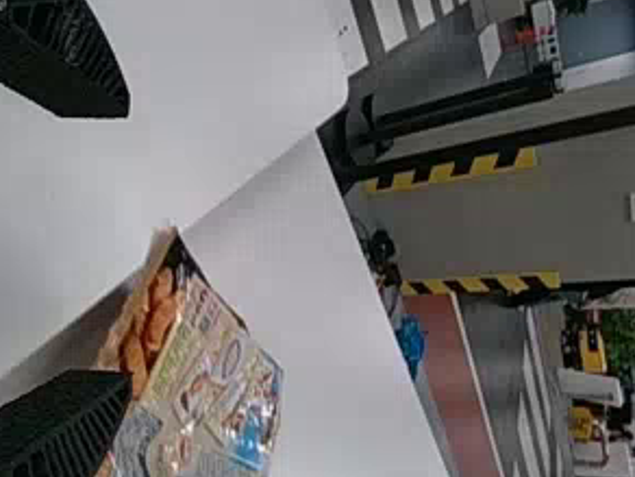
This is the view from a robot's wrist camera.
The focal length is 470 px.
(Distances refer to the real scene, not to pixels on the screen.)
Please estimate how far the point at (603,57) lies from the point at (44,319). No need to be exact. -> 14.7 metres
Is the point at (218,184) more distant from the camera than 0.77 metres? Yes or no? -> No
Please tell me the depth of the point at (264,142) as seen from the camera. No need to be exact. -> 0.4 metres
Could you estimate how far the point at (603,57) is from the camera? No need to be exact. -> 12.1 metres
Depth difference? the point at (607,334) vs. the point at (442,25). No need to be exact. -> 5.5 metres
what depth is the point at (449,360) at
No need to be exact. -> 3.3 metres
